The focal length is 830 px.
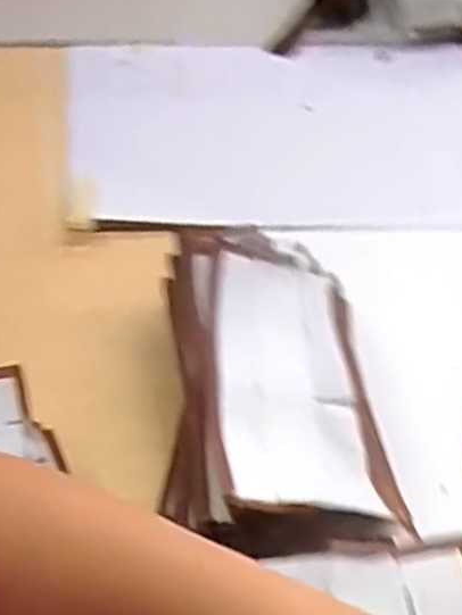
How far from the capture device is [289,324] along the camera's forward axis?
603 mm

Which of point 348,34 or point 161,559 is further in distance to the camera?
point 348,34

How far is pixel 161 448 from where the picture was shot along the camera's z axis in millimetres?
588

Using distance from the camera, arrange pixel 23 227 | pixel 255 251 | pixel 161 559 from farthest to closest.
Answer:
pixel 23 227 > pixel 255 251 > pixel 161 559

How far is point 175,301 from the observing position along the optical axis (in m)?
0.63

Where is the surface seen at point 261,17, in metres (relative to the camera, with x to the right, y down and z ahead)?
(0.028, -0.328, 1.065)

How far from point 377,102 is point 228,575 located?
73.1cm

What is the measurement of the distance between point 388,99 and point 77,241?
406 millimetres

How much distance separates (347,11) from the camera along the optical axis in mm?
948

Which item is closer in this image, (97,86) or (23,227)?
(23,227)

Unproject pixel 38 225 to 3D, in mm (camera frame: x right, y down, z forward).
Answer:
(-166, -69, 720)

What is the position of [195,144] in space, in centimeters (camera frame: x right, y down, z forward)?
(-4.2, -16.8, 93.5)

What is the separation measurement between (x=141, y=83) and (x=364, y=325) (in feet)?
1.24

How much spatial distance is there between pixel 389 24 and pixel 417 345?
40.7cm

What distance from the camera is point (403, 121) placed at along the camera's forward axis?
961mm

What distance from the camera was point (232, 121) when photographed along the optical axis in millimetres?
924

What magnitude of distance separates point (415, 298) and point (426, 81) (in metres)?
0.34

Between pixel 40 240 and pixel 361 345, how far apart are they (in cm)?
28.0

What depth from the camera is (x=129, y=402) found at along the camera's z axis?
0.62m

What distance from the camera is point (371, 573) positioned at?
410 millimetres

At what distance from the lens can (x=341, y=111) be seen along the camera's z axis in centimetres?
94.6

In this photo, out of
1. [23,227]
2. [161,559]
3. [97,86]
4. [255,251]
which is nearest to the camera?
[161,559]
